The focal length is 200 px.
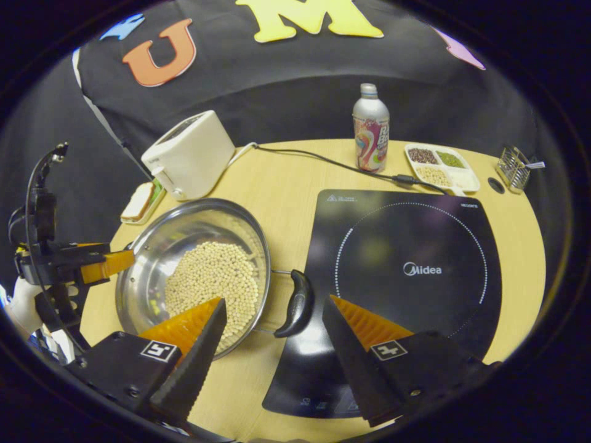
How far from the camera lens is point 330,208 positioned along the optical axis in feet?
0.936

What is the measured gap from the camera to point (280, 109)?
49.1 cm

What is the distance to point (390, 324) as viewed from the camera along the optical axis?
3.74 inches

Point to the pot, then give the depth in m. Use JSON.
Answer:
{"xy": [193, 267], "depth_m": 0.287}

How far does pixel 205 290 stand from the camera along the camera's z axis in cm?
26.2

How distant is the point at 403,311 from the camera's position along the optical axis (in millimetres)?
169

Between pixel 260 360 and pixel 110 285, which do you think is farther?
pixel 110 285

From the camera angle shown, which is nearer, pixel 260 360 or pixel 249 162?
pixel 260 360

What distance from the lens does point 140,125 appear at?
51.5cm

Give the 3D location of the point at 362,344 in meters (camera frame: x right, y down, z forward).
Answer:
(0.036, 0.069, 0.077)

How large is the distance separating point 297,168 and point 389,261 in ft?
1.034

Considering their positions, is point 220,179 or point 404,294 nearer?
point 404,294

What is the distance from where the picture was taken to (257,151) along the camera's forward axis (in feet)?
1.739

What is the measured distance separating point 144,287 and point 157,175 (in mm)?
257

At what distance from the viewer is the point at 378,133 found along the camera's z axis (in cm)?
29.8

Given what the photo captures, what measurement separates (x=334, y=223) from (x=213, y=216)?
0.181m

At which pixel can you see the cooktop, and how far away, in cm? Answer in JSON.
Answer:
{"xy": [400, 289], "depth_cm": 18.6}

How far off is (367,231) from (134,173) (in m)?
0.967

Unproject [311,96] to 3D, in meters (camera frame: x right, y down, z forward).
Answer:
(0.058, -0.390, 0.442)
